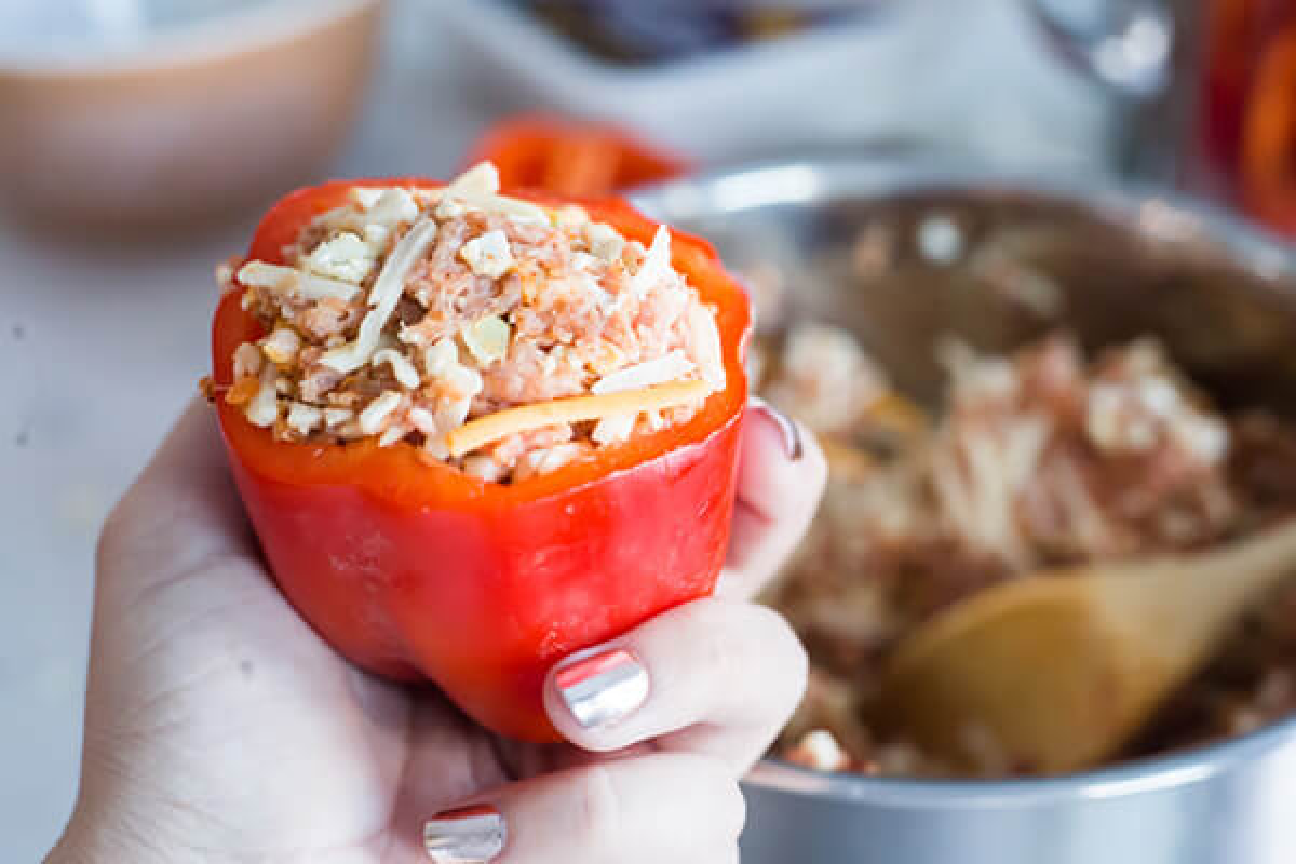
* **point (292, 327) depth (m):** 0.329
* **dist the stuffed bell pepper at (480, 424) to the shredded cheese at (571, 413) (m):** 0.014
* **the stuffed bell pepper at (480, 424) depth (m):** 0.315
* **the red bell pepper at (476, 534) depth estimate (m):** 0.320
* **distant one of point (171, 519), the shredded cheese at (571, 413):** point (171, 519)
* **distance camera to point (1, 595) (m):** 0.466
